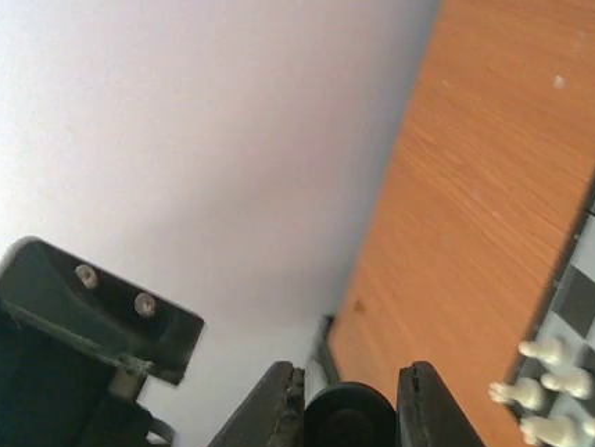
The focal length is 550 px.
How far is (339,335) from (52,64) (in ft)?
1.481

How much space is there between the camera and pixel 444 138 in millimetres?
497

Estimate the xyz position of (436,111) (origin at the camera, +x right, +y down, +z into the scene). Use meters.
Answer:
(0.136, -0.109, 0.518)

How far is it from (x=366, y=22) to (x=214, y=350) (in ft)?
1.575

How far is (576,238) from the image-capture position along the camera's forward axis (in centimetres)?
30.4

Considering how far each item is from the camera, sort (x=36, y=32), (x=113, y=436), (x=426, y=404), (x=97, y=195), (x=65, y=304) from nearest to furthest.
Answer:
1. (x=426, y=404)
2. (x=65, y=304)
3. (x=113, y=436)
4. (x=36, y=32)
5. (x=97, y=195)

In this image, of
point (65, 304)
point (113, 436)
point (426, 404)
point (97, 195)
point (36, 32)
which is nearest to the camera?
point (426, 404)

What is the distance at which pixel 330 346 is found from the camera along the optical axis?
2.390 ft

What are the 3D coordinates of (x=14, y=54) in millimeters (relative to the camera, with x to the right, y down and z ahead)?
(-280, -168, 555)

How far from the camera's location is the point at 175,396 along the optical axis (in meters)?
0.808

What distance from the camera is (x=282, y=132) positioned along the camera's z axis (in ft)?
2.094

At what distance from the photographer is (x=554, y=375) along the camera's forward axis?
0.994 ft

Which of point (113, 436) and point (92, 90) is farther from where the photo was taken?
point (92, 90)

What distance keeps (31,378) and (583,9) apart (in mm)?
368

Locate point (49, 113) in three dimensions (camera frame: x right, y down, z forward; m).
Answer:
(-0.260, -0.117, 0.588)

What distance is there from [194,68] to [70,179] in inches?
7.43

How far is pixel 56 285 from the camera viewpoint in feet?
0.548

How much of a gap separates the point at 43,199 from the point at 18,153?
5.8cm

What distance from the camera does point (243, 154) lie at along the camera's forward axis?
25.39 inches

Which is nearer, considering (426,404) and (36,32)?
(426,404)

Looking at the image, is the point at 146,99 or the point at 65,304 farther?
the point at 146,99

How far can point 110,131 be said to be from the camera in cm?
60.8

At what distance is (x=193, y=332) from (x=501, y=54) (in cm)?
35.7
